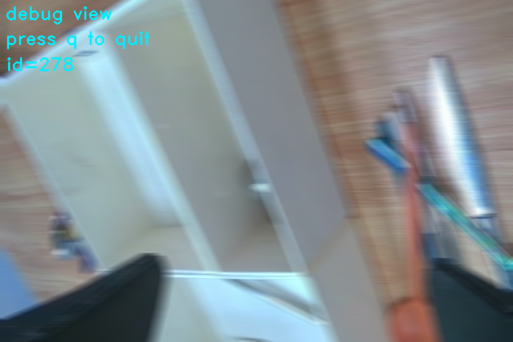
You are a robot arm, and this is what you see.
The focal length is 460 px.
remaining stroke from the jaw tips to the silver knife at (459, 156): 101 mm
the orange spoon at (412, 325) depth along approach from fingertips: 60 mm
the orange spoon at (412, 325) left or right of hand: right
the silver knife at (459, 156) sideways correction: 92 mm right
